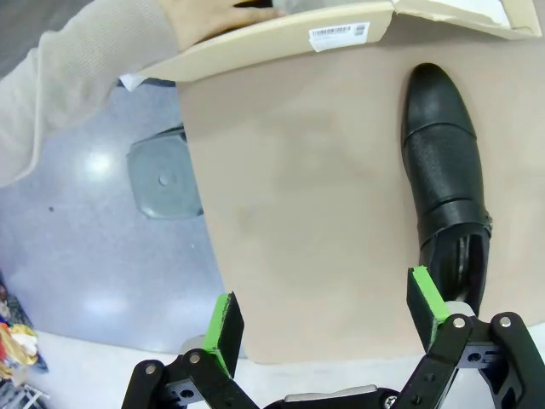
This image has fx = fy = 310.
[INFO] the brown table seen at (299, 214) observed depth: 14.2in
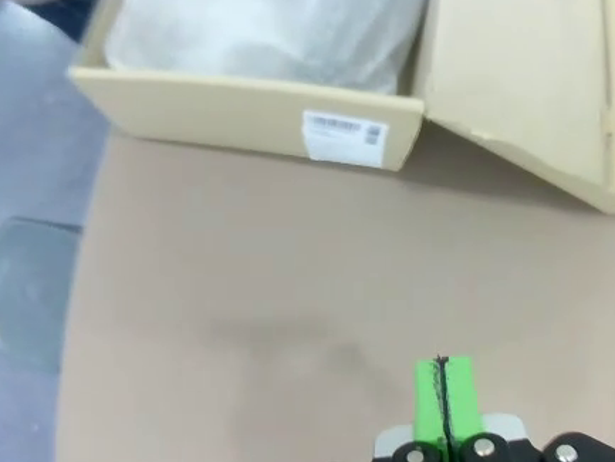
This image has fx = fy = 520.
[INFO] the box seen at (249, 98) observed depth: 11.4in
